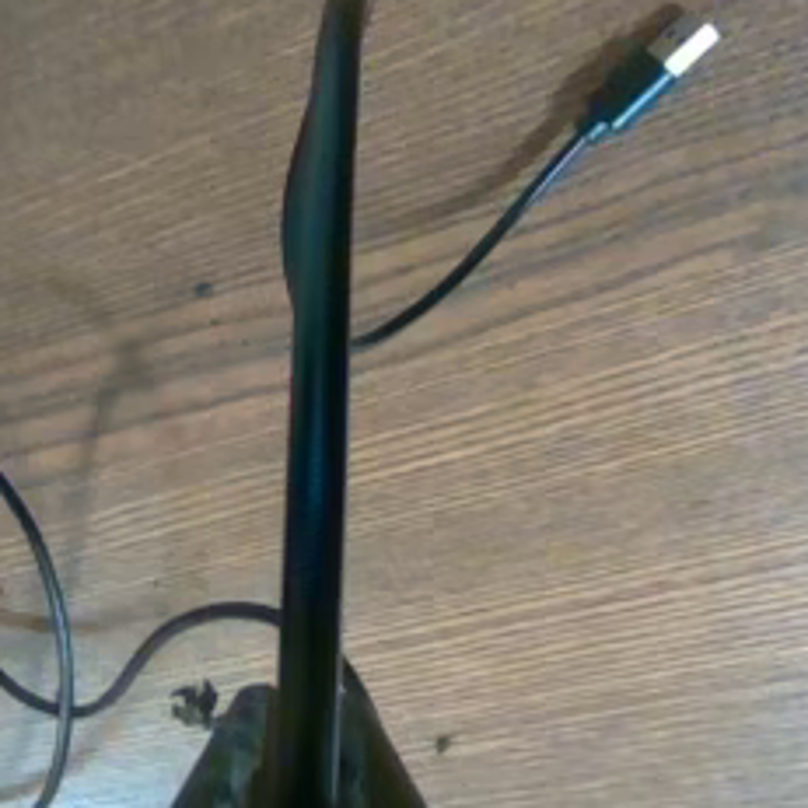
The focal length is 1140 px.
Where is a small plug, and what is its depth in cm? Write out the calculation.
Pixel: (652, 71)
Endpoints: (591, 130), (695, 26)
Span in pixels = √((695 - 591)² + (130 - 26)²) = 147 px
Real span ≈ 3.2 cm
Distance = focal length · real span / span in pixels = 1140 · 3.2 / 147 = 24.8 cm
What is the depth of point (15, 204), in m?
0.31
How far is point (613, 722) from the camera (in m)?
0.28
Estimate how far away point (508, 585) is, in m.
0.29
